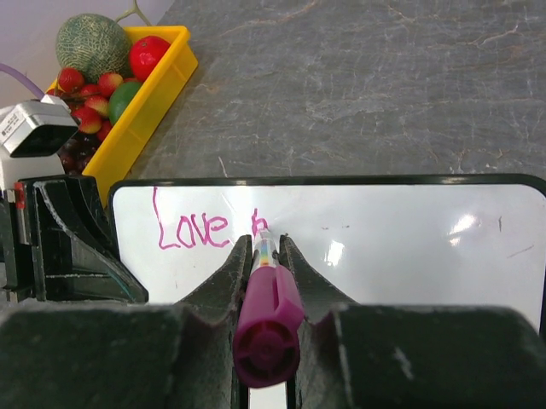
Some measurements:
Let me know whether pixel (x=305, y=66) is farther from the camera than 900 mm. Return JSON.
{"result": false}
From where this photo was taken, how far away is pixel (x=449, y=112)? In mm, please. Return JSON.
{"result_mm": 354}
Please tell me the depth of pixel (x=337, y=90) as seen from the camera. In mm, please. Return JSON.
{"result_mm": 424}
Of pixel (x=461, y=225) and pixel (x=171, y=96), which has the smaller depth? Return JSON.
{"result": "pixel (x=461, y=225)"}
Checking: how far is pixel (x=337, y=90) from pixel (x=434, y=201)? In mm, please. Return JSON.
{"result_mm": 282}
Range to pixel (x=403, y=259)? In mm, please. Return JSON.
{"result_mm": 193}
